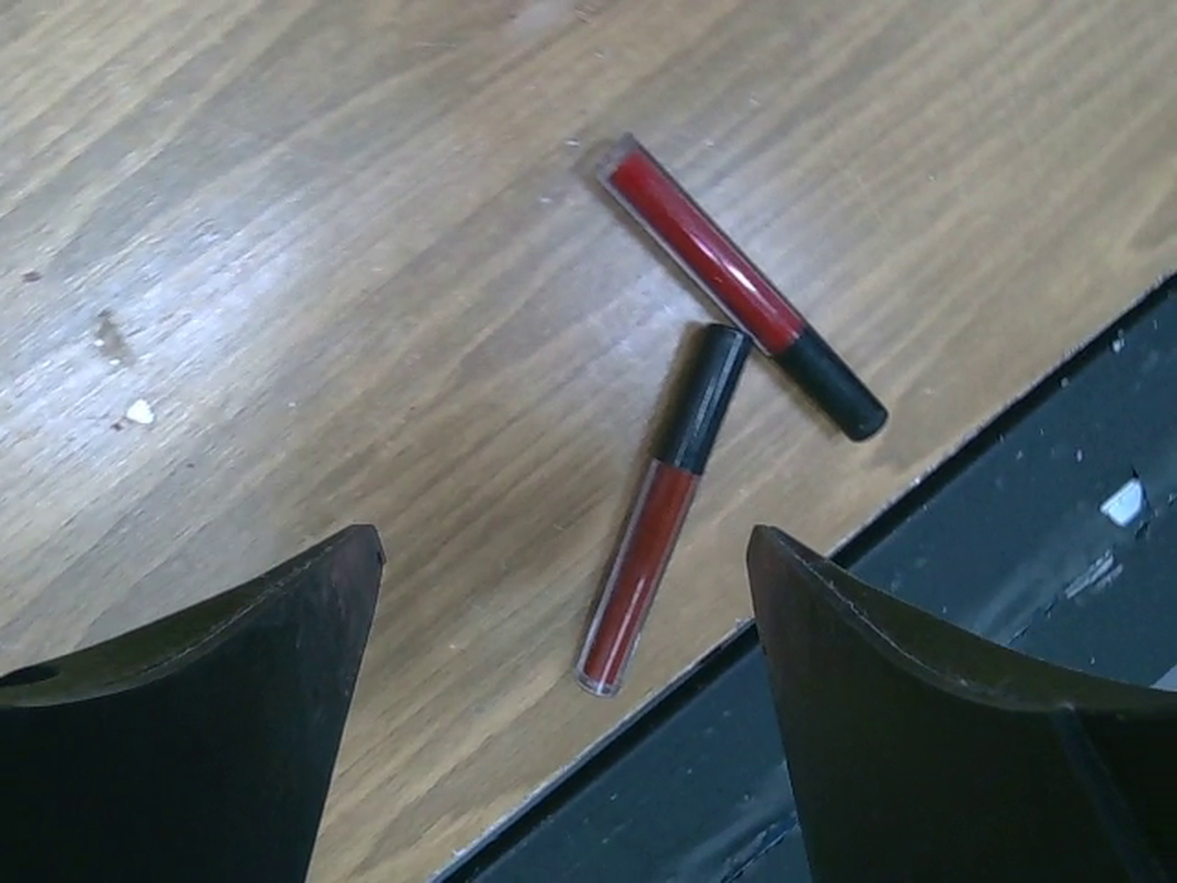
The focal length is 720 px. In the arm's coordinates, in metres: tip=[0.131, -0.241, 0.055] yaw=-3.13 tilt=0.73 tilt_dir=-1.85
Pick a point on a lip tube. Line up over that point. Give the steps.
Lip tube: at (712, 376)
Where the gripper would land: (529, 493)
Error right in the image: about 0.046 m
Error up in the image: about 0.030 m
Image right, in the arm's axes = (cos(yaw), sin(yaw)) = (cos(-3.13), sin(-3.13)) = (-1.000, -0.012)
Image up, in the arm's axes = (-sin(yaw), cos(yaw)) = (0.012, -1.000)
Move = error right * image right + error up * image up = 0.046 * (-1.000, -0.012) + 0.030 * (0.012, -1.000) = (-0.046, -0.031) m
New position = tip + move = (0.131, -0.241) + (-0.046, -0.031) = (0.085, -0.272) m
Length of the move = sqrt((-0.046)^2 + (-0.031)^2) = 0.055 m
Lined up already (within 0.02 m)? 0.055 >= 0.02, so no
